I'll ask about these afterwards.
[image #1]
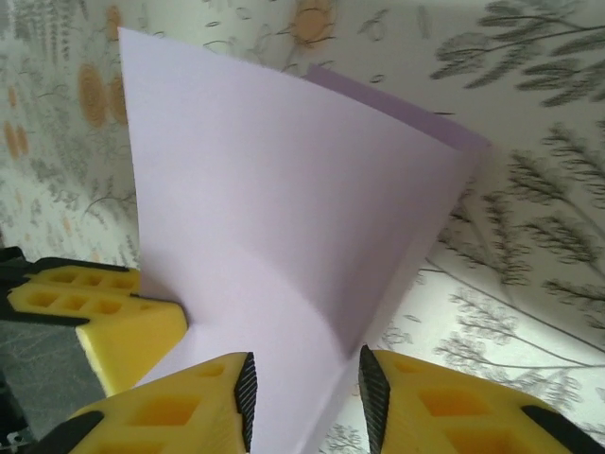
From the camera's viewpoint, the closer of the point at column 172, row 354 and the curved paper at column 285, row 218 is the curved paper at column 285, row 218.
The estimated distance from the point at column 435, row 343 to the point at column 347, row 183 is 60 millimeters.
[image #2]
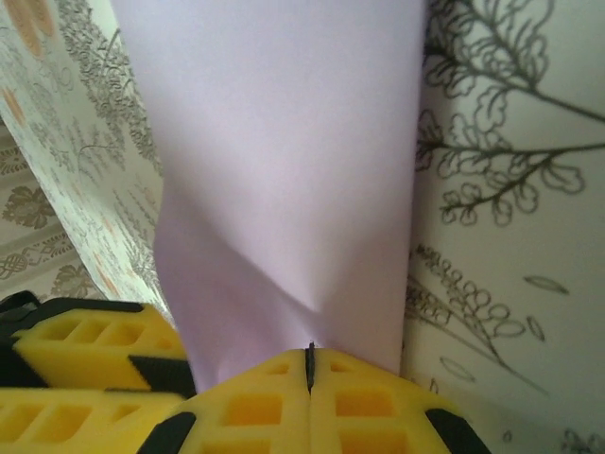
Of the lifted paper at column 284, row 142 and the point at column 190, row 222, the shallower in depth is the lifted paper at column 284, row 142.
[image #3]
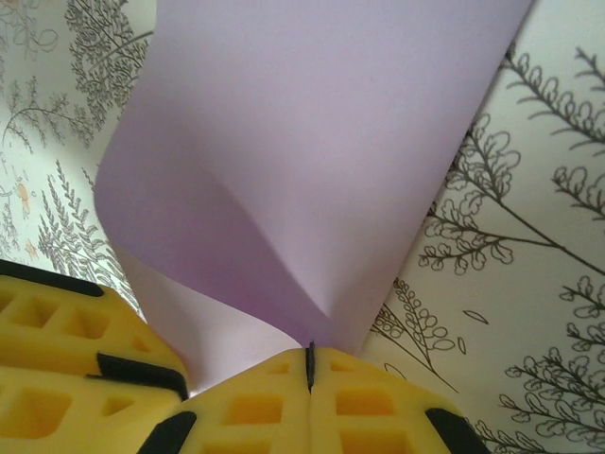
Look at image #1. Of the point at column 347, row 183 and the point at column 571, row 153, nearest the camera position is the point at column 571, row 153.
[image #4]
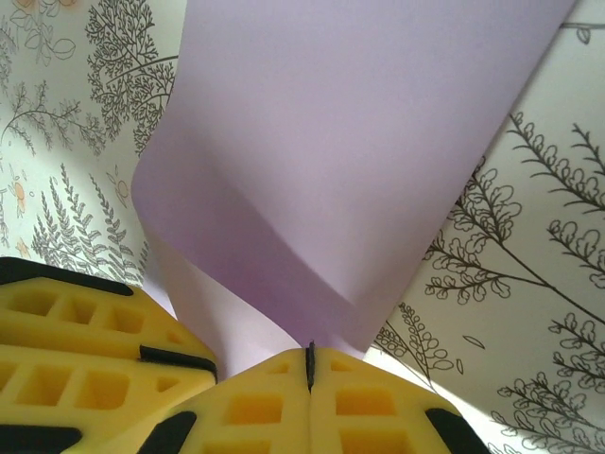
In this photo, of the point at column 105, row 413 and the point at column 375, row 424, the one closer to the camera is the point at column 375, row 424.
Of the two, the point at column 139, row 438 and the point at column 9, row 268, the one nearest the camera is the point at column 139, row 438.
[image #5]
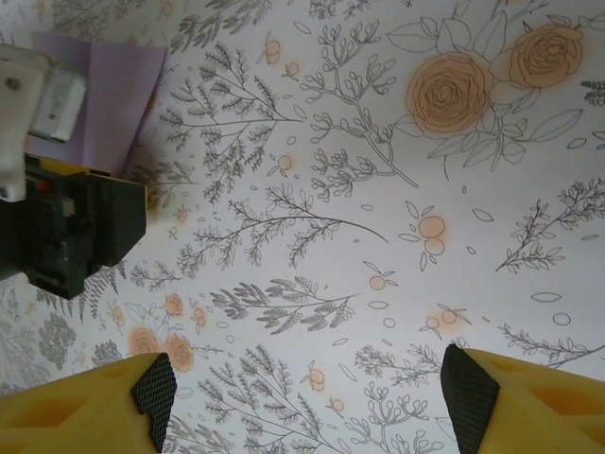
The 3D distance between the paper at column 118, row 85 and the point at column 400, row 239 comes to 252 millimeters.
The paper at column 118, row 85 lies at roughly 292 millimeters from the camera.
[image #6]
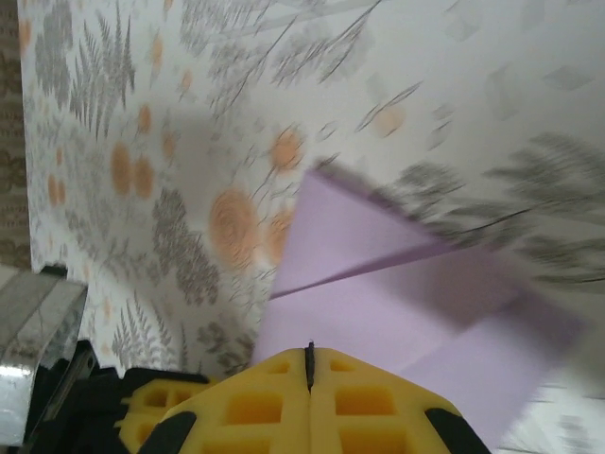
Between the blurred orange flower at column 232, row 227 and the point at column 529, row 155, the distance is 132 millimeters.
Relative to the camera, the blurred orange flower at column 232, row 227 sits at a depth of 184 millimeters.
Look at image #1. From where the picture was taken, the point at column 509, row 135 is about 93 millimeters away.
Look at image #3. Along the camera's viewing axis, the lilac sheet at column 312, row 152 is 86 millimeters out.
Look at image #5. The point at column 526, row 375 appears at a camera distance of 73 millimeters.
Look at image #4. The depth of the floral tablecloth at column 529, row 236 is 74 millimeters.
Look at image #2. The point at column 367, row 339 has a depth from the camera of 80 millimeters.
